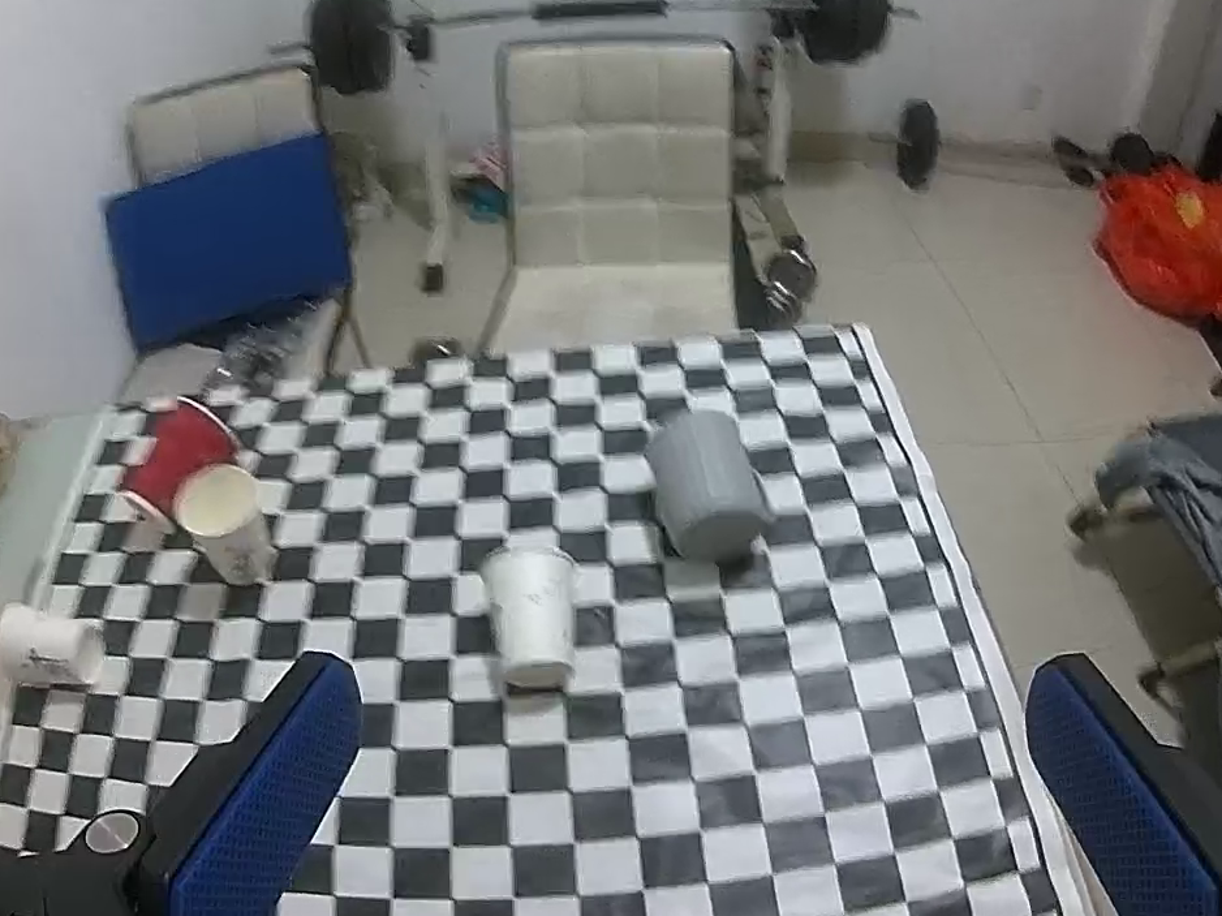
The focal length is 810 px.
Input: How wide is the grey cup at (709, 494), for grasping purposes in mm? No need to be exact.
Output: Around 85 millimeters
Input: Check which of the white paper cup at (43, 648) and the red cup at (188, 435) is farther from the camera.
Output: The red cup
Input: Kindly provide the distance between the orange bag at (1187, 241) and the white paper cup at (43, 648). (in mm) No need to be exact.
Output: Around 2652 millimeters
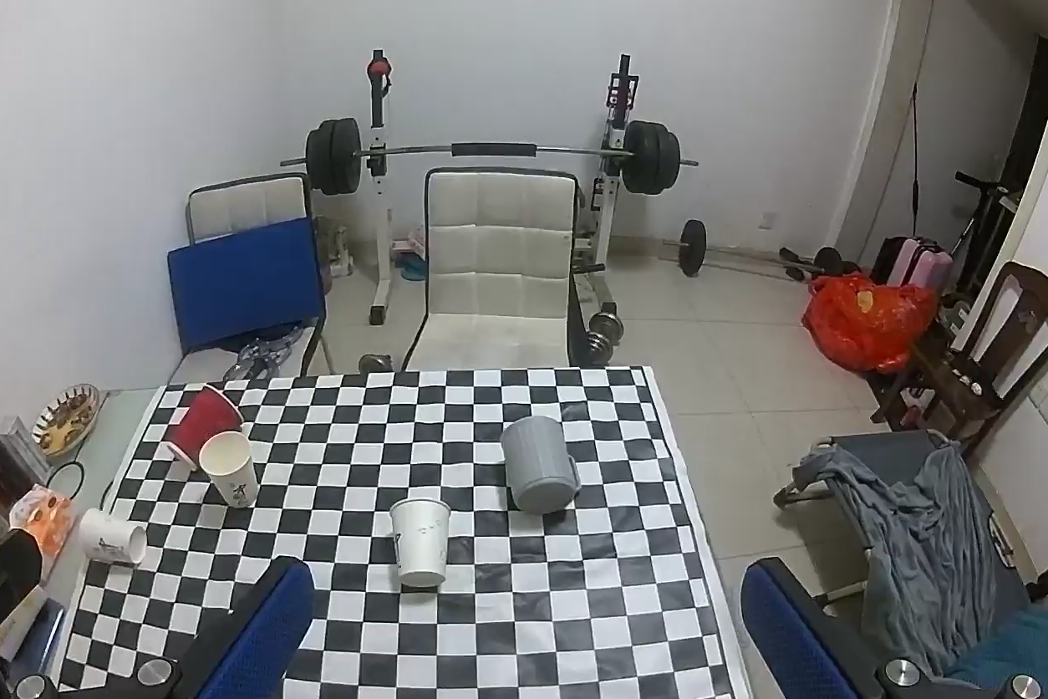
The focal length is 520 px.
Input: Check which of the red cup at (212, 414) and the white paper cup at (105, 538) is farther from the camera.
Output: The red cup
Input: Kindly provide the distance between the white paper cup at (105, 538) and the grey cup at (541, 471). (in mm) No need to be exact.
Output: Around 626 millimeters
